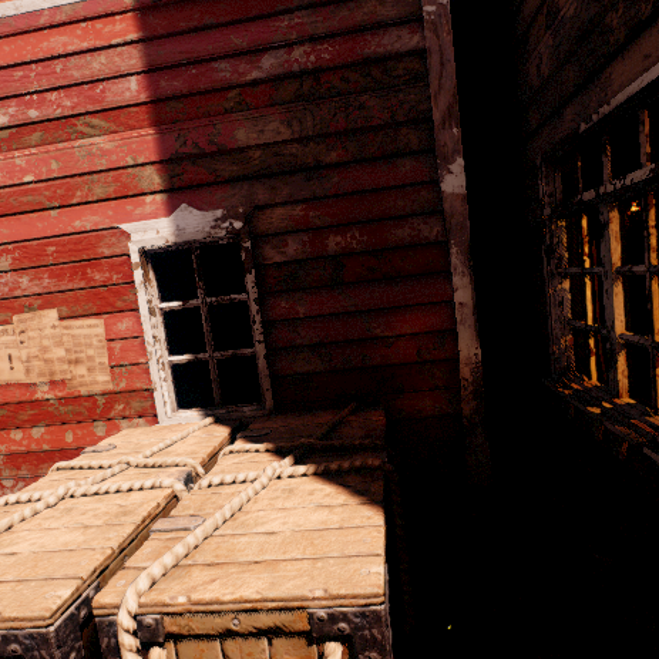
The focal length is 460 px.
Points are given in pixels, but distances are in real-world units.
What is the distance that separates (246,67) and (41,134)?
1.68 m

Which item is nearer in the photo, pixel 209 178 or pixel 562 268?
pixel 562 268

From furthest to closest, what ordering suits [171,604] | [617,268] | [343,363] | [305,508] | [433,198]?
[343,363] > [433,198] > [617,268] > [305,508] > [171,604]

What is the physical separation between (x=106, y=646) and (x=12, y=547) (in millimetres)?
755

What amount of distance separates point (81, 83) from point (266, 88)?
1410 mm

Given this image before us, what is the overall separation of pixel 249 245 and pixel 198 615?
245cm

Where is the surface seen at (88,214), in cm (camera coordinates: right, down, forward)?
(-186, -89, 356)

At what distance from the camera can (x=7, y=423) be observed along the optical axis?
12.6 feet

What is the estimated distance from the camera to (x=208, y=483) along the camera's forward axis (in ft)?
7.55

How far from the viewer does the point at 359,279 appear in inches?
132

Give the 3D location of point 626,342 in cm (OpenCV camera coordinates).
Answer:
(152, 7, 229)

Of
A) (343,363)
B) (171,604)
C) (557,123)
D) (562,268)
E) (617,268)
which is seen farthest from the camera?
(343,363)

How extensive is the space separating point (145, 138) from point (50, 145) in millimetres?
782

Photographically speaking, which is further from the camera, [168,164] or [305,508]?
[168,164]

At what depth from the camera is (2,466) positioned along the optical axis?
392 centimetres

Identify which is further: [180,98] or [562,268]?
[180,98]

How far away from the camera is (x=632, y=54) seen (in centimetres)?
183

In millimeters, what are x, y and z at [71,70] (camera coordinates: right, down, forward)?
(-1920, -1930, 3441)

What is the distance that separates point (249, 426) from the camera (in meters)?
3.24

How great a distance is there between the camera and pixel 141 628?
1.51 m

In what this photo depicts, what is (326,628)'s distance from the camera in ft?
4.69

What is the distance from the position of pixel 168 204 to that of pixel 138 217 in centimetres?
26

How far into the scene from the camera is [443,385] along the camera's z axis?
3.36 m
